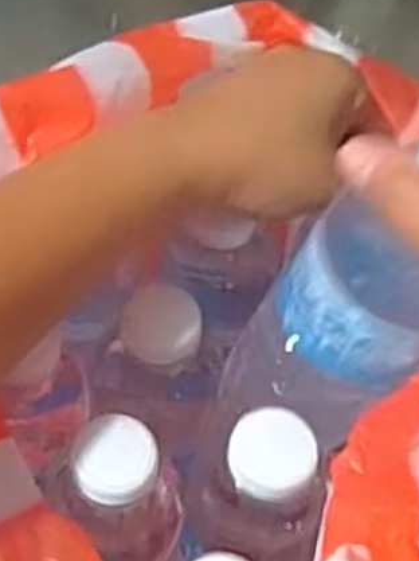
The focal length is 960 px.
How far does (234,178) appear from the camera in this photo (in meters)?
0.345

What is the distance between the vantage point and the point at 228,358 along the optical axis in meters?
0.436

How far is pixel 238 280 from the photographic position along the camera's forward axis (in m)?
0.438

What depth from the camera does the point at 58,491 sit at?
36.7 centimetres

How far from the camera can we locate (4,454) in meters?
0.336

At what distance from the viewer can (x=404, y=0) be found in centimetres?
78.5

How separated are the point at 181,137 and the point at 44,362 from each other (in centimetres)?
10.3

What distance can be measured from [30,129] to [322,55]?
12.3 cm

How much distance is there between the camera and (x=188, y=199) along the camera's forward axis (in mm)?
343

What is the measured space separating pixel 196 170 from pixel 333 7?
516 mm

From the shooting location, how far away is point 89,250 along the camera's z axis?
12.59 inches

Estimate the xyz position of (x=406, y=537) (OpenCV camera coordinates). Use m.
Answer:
(0.050, 0.067, 0.263)

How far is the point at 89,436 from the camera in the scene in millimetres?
345

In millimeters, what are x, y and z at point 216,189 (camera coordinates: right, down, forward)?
(2, -33, 345)

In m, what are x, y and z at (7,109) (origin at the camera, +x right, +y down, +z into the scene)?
(-0.075, -0.063, 0.347)

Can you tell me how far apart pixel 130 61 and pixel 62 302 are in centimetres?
10.7
